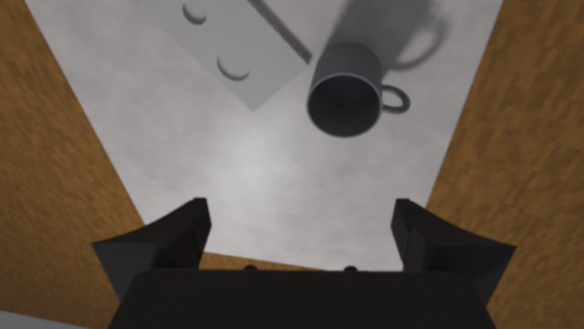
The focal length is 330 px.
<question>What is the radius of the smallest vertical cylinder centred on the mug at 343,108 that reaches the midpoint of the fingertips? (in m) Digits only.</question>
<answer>0.10</answer>
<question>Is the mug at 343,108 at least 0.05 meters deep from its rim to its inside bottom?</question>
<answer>Yes.</answer>
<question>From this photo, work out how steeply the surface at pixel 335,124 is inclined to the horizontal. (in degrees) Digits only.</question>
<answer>90</answer>
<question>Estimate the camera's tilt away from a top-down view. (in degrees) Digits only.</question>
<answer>44</answer>
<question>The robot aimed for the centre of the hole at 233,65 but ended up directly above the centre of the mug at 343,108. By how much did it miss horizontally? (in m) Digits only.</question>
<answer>0.16</answer>
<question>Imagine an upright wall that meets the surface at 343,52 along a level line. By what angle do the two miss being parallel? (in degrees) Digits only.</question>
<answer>0</answer>
